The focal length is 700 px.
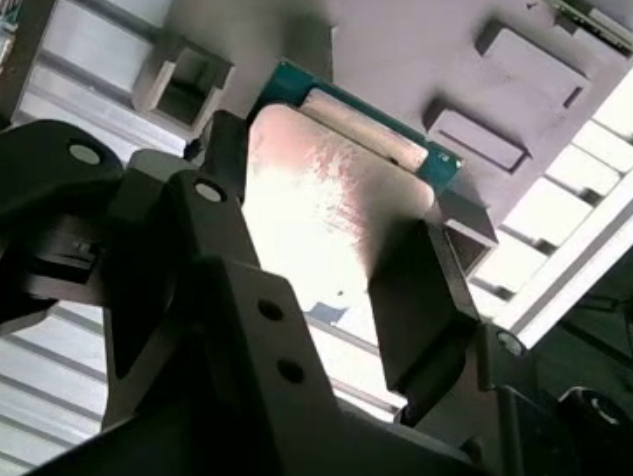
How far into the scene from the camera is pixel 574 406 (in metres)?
0.11

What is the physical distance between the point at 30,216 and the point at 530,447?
2.91 inches

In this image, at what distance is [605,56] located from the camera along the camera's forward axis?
33.6 centimetres

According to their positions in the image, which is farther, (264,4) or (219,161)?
(264,4)

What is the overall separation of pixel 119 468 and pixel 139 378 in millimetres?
33

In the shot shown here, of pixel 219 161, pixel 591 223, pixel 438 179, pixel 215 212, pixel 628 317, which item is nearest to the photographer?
pixel 215 212

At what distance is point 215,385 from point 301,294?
83 millimetres

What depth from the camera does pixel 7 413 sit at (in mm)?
497

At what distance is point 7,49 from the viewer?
333mm

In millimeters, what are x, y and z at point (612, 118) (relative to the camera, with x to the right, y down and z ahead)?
(159, -65, 384)

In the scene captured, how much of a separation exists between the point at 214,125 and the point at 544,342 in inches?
58.14

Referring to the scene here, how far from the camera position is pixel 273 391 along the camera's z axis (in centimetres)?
7.6

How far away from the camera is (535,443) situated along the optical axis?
94 millimetres

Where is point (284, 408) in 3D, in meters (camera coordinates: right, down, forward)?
(-0.004, 0.018, 0.074)

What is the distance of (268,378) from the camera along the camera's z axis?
77 mm

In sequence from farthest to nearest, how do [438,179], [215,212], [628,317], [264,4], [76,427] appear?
[628,317]
[76,427]
[264,4]
[438,179]
[215,212]

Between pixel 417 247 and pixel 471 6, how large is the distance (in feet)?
0.76

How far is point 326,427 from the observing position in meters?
0.07

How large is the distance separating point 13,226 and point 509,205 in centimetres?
34.9

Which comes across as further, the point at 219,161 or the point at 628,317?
the point at 628,317

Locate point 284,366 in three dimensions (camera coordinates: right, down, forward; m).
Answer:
(-0.004, 0.015, 0.082)

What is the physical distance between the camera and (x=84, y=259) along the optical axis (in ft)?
0.37

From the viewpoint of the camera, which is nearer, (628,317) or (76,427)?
(76,427)
